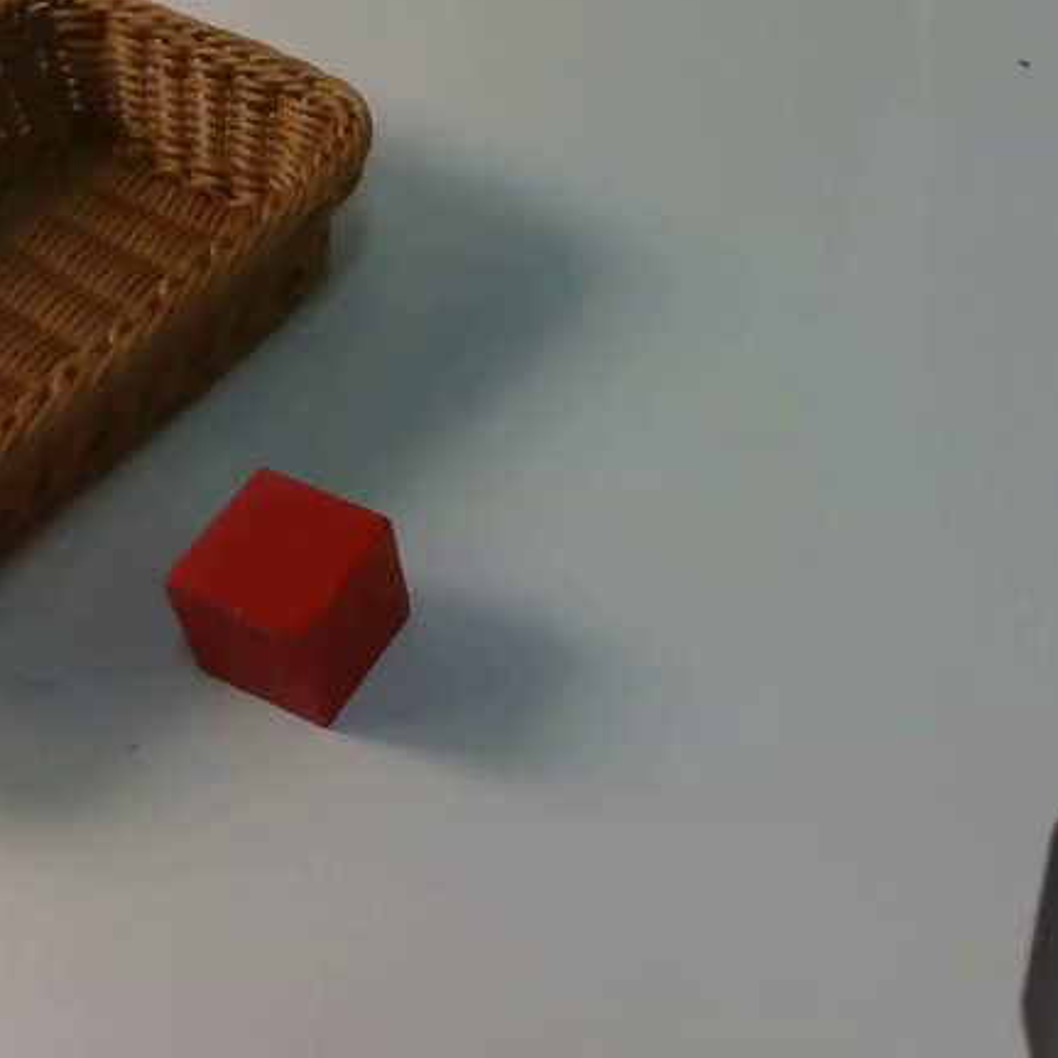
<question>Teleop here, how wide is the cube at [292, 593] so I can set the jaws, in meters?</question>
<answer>About 0.073 m.</answer>
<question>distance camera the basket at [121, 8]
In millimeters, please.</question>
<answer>608 mm.</answer>
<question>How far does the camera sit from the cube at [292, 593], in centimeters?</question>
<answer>It's roughly 43.6 cm from the lens.</answer>
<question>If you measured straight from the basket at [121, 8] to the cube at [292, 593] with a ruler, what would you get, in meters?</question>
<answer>Just about 0.303 m.</answer>
